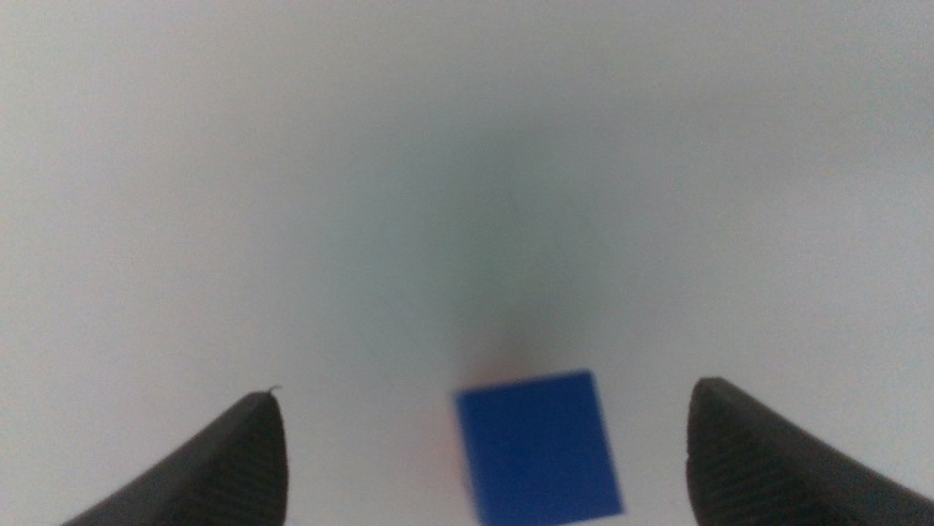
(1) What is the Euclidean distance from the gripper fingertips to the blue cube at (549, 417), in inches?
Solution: 5.2 inches
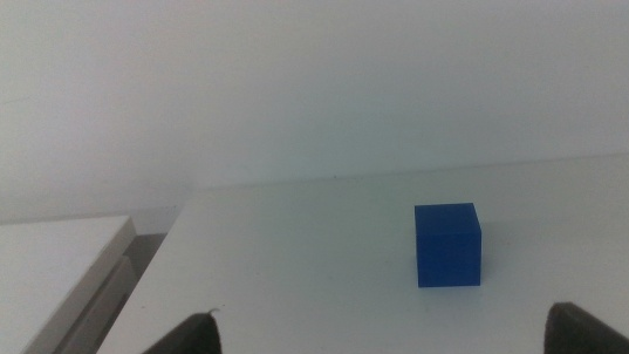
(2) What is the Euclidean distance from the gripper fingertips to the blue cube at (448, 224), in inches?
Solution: 11.8 inches
